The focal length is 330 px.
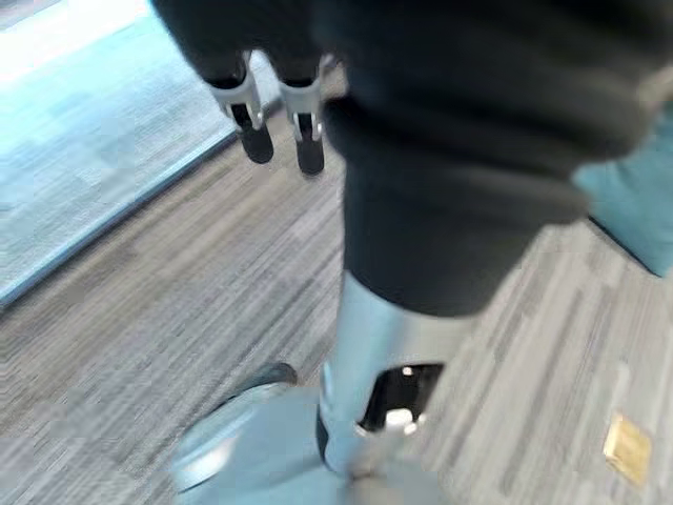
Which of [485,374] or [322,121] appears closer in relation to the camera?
[322,121]

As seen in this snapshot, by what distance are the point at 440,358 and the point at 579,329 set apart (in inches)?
34.89

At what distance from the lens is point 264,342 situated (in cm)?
58.0

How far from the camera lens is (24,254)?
20.79 inches

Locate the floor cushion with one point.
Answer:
(631, 205)

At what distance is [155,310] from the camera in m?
0.555

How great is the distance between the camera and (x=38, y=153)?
584 mm

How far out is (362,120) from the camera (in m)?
0.061

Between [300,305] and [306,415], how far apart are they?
38.8 cm

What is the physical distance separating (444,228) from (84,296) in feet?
2.124

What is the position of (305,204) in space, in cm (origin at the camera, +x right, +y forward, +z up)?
(-8.1, 69.4, 14.1)

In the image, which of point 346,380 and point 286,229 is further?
point 286,229

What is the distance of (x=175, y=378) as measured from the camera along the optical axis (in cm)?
53.0

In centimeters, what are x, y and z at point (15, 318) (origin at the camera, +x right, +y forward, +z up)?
(-50.3, 50.2, -7.2)

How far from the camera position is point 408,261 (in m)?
0.069

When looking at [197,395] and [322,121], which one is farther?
[197,395]

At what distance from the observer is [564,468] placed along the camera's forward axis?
0.641 m

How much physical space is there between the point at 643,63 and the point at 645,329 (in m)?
1.084
